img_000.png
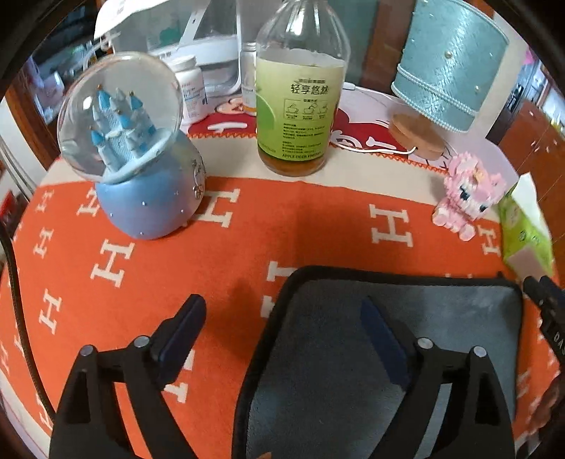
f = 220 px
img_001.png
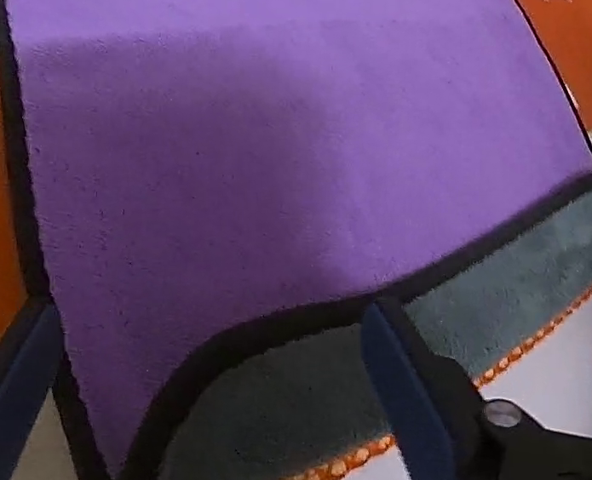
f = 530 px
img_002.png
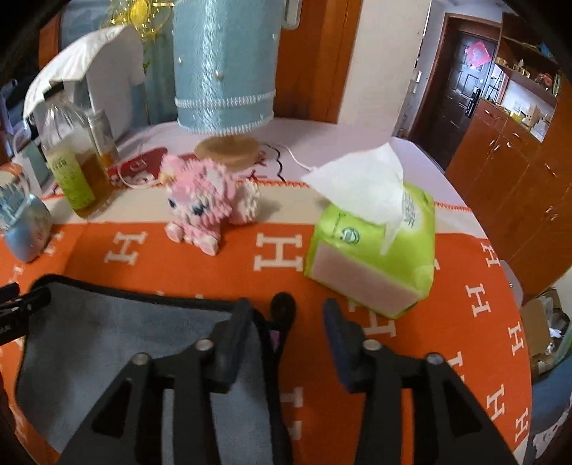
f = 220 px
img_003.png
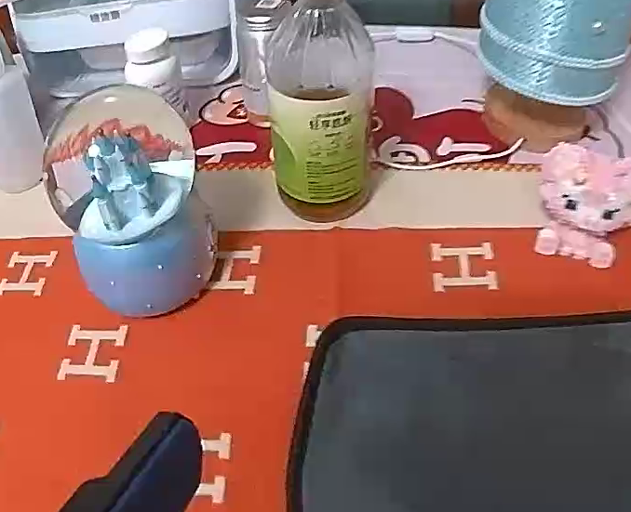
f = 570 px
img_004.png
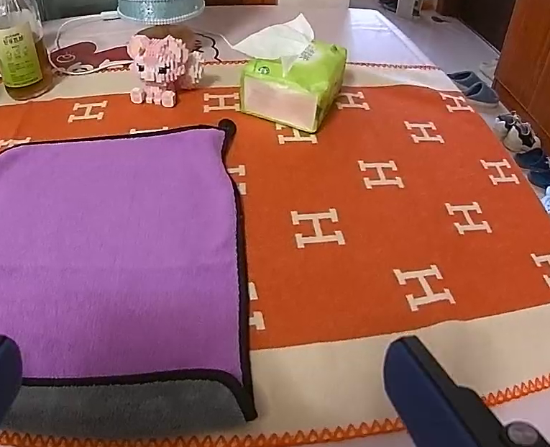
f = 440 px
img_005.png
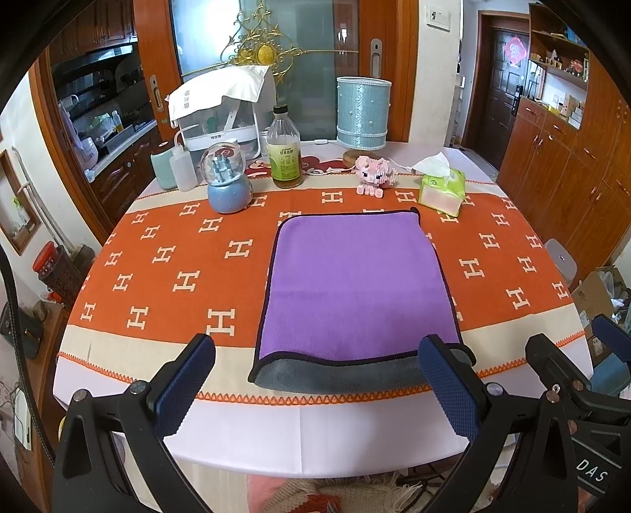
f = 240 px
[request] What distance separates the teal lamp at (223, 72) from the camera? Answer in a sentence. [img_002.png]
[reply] It's roughly 6.7 in from the lens.
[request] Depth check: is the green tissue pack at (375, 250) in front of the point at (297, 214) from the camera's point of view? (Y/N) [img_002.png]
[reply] Y.
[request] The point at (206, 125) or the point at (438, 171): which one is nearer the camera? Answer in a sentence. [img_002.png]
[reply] The point at (206, 125) is closest.
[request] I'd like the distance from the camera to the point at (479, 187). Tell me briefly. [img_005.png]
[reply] Somewhere near 22.4 in.
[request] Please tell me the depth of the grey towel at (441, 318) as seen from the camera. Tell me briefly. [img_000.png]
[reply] Looks like 5.5 in.
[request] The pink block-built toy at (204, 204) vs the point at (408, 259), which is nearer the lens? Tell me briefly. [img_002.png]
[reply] Closer: the point at (408, 259)
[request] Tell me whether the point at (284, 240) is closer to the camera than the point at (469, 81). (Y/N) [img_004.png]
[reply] Y.
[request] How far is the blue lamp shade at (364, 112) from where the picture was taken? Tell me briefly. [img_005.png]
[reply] Depth: 19.1 in.
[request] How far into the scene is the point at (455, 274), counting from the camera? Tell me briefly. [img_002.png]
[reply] About 8.6 in from the camera.
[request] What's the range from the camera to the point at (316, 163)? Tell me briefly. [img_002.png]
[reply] Roughly 12.7 in.
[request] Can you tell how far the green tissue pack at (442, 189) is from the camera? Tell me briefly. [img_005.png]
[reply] About 17.8 in from the camera.
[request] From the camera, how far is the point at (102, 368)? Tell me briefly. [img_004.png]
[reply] Roughly 11.8 in.
